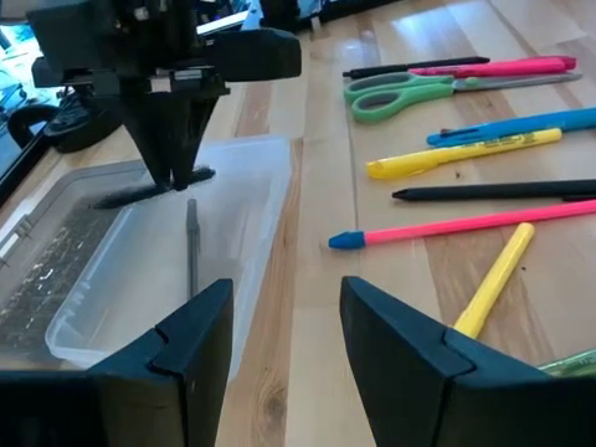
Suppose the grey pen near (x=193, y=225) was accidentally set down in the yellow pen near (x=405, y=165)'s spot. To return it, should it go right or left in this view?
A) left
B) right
A

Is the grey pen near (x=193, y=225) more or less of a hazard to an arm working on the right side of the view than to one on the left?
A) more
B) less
B

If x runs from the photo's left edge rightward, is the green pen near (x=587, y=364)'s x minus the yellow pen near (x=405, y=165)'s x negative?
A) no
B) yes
A

